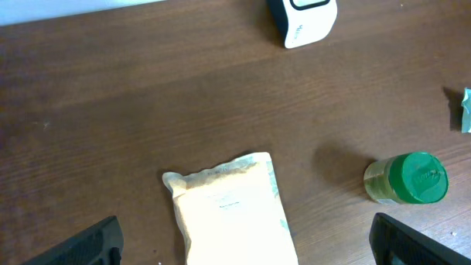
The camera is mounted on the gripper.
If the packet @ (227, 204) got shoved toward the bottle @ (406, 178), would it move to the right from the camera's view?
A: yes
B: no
A
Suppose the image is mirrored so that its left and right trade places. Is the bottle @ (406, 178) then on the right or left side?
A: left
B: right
A
